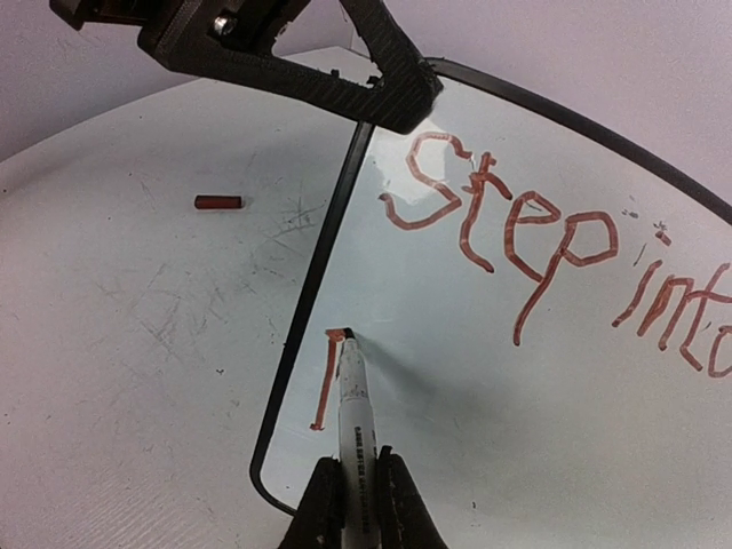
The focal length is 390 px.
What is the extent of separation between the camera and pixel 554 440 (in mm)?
128

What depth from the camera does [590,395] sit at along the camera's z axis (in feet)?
0.39

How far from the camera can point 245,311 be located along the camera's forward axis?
27.7 centimetres

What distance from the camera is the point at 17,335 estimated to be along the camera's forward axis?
0.23 m

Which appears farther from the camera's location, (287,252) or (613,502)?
(287,252)

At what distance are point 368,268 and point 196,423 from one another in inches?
6.53

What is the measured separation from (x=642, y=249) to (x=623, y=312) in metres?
0.02

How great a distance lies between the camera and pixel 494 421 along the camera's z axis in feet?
0.44

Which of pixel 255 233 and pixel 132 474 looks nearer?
pixel 132 474

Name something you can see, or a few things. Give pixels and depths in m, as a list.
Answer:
- marker [352, 400]: 0.106 m
- tilted whiteboard [516, 400]: 0.129 m

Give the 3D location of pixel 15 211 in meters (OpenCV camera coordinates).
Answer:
(-0.359, -0.067, 0.302)

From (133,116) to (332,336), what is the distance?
468mm

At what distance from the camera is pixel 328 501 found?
6.9cm

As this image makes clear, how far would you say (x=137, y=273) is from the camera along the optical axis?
0.28 meters

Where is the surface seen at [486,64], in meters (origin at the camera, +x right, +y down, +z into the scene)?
(0.205, -0.330, 0.534)

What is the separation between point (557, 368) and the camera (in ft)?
0.40

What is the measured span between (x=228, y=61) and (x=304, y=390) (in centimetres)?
12.1
